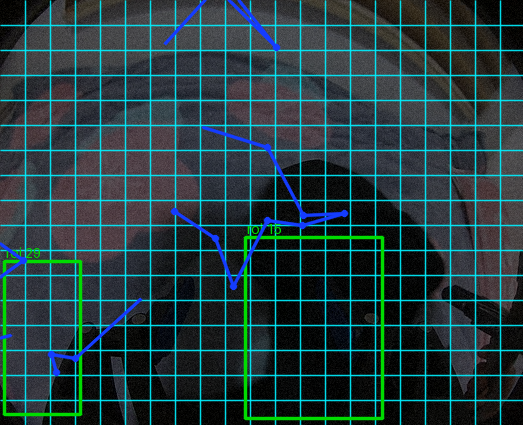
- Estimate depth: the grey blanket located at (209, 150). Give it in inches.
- 10.4 in.
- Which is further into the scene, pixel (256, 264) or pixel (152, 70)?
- Pixel (152, 70).
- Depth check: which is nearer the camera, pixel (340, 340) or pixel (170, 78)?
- Pixel (340, 340).
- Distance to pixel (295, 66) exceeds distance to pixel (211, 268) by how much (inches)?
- 6.9 in.
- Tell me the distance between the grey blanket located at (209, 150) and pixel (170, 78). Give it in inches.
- 8.8 in.
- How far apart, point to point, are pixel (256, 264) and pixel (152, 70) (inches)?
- 17.9 in.
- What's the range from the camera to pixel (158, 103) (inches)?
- 11.1 in.
